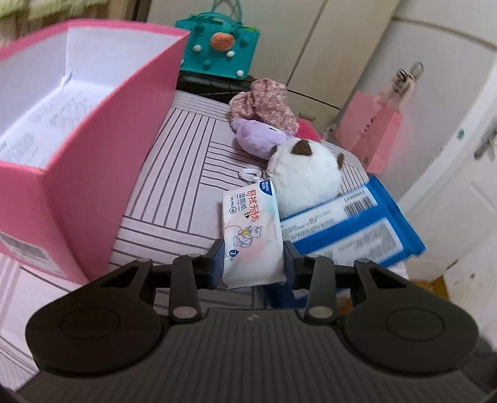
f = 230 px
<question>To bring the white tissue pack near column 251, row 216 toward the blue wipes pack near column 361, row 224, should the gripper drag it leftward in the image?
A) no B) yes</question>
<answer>A) no</answer>
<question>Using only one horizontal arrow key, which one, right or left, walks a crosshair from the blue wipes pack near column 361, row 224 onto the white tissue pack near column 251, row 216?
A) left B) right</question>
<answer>A) left</answer>
